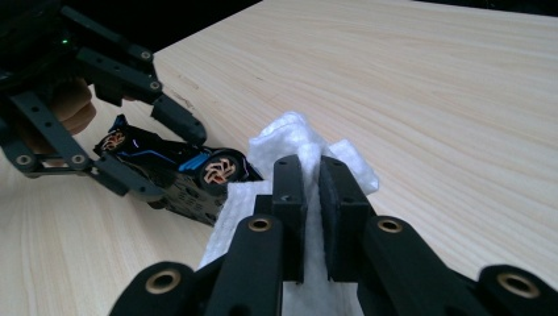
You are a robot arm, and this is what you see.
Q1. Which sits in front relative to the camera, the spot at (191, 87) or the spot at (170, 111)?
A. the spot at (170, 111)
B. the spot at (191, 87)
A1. A.

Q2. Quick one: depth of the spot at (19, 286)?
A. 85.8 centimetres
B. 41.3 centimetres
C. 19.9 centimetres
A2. C.

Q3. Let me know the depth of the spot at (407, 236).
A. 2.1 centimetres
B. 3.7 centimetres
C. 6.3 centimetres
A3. C.

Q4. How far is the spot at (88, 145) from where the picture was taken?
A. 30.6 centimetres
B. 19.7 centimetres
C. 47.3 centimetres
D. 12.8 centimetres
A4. A.

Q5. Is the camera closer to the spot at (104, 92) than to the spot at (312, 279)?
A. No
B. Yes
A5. A.

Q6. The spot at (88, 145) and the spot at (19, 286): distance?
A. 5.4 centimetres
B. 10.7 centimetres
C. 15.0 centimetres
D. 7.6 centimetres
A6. C.

